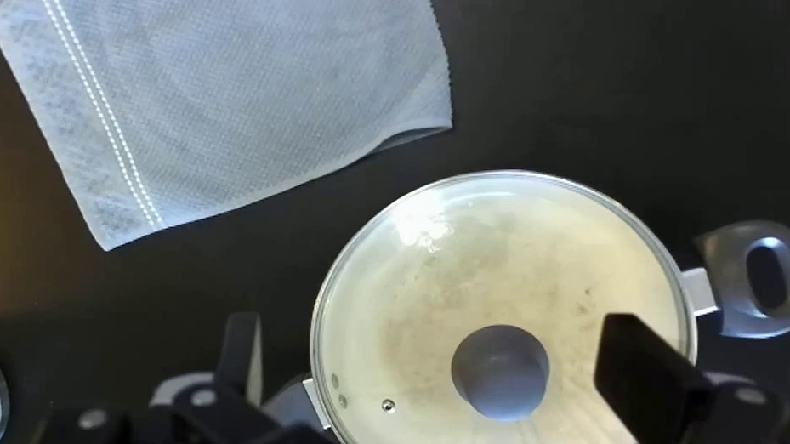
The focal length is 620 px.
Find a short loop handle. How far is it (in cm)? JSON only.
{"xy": [758, 278], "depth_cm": 42.6}
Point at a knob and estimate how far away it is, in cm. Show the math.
Location: (500, 372)
Edges: (451, 373), (548, 373)
Size in the image = 548 − 451 = 97 px
Physical size ≈ 6.4 cm
Distance = focal length × physical size / size in the image = 620 × 6.4 / 97 = 40.9 cm
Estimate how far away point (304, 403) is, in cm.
50.9
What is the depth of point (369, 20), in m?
0.487
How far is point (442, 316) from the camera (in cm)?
53.5
